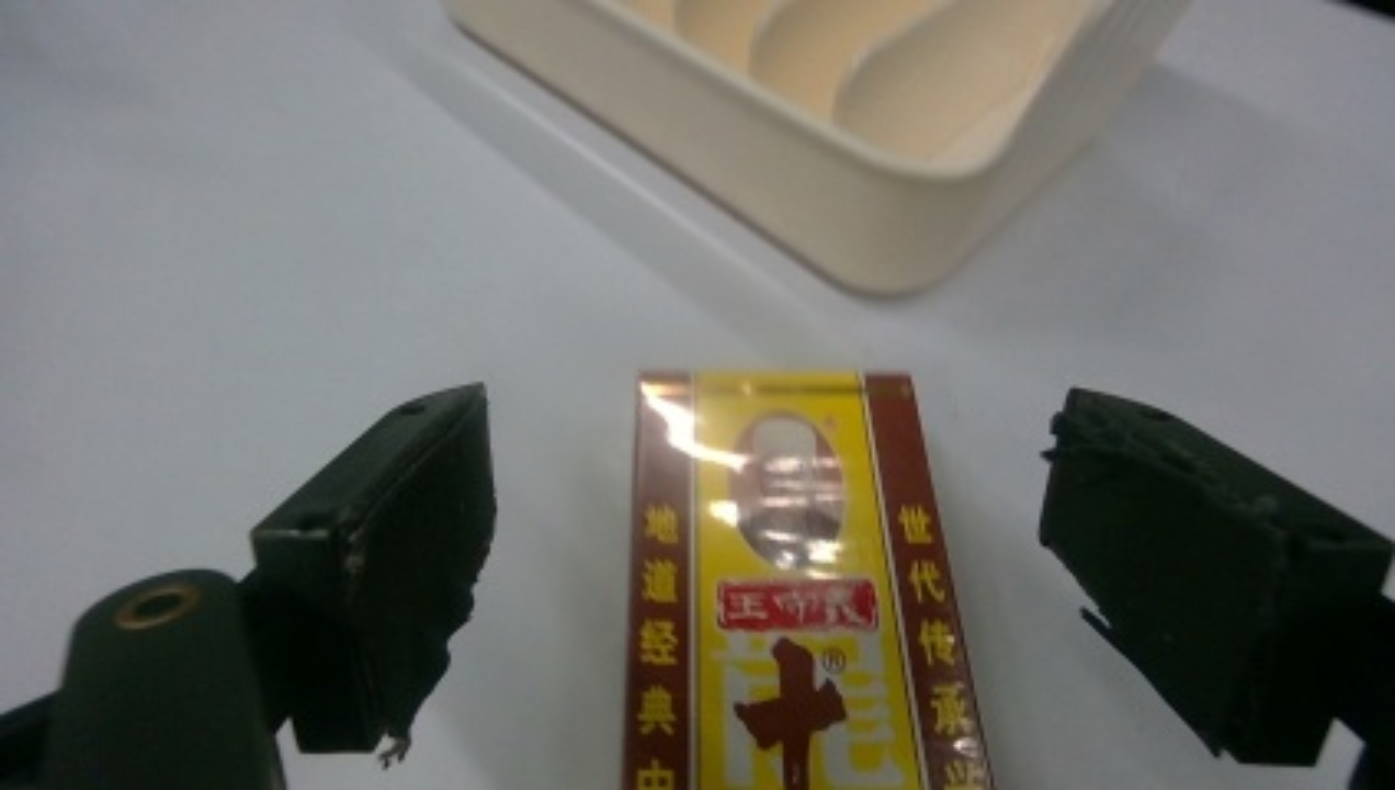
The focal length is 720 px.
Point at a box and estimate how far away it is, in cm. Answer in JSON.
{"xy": [801, 686], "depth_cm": 11.7}
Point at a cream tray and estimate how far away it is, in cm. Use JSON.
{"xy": [870, 120], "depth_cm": 16.8}
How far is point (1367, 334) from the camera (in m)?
0.194
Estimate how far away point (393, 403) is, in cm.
17.5
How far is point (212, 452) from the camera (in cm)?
16.6
